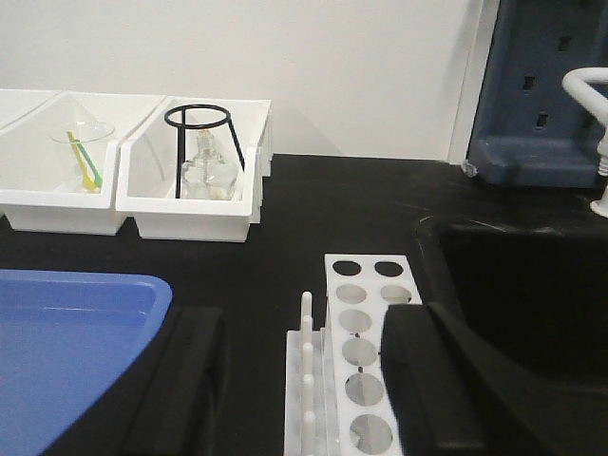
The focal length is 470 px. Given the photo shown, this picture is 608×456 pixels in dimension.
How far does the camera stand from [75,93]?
0.710 metres

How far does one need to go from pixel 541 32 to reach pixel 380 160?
29.1 centimetres

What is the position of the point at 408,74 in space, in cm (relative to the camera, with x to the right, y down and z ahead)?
(16.0, -21.4, 72.5)

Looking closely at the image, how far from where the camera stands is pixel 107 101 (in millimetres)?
708

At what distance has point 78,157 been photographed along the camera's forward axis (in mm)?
593

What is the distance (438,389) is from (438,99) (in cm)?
71.6

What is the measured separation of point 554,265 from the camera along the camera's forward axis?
2.054 ft

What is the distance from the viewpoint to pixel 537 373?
0.725 m

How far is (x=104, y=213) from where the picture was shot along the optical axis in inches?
21.98

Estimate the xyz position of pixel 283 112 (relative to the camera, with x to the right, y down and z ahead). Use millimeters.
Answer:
(-33, -165, 767)

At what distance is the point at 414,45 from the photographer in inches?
27.63

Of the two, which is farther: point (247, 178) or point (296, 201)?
point (296, 201)

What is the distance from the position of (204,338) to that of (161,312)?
0.353 metres

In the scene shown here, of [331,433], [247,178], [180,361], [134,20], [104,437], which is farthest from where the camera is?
[134,20]

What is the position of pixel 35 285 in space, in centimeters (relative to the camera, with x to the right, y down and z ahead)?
(-26.0, 7.0, 46.1)

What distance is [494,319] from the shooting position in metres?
0.678

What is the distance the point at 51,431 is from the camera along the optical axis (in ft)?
1.174

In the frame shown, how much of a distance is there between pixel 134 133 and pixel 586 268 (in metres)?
0.605

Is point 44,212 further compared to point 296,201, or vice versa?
point 296,201

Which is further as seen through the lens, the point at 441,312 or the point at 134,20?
the point at 134,20

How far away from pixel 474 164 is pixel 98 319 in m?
0.564

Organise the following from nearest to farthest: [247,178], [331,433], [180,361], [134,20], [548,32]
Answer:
[180,361], [331,433], [247,178], [548,32], [134,20]

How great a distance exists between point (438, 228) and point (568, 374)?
33.2 cm
